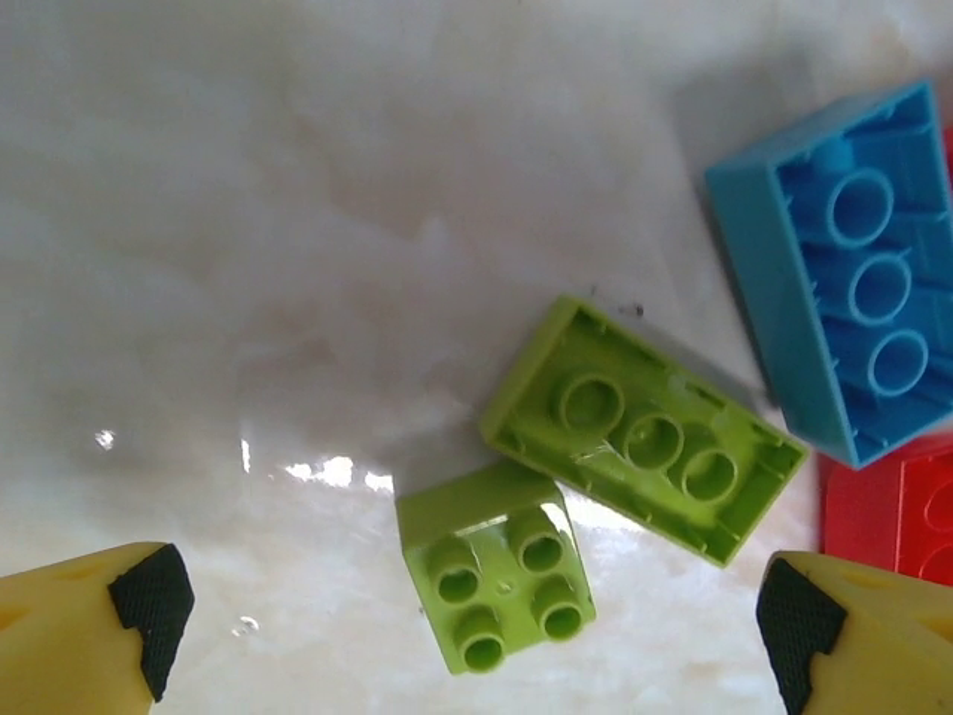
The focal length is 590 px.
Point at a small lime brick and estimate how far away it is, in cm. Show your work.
Pixel: (499, 575)
Opposite edges: (464, 477), (527, 646)
Size in the image = sqrt((527 - 464)^2 + (646 - 477)^2) = 180 px
Real size ≈ 3.5 cm
Depth = focal length * real size / size in the image = 590 * 3.5 / 180 = 11.5 cm
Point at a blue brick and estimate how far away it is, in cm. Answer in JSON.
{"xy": [842, 328], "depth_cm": 11.4}
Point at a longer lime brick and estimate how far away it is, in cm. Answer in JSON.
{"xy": [641, 431], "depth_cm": 12.1}
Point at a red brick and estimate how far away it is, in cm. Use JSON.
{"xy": [895, 522], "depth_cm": 12.1}
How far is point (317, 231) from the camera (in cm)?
10.7
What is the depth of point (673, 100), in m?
0.112
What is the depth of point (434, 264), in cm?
11.2
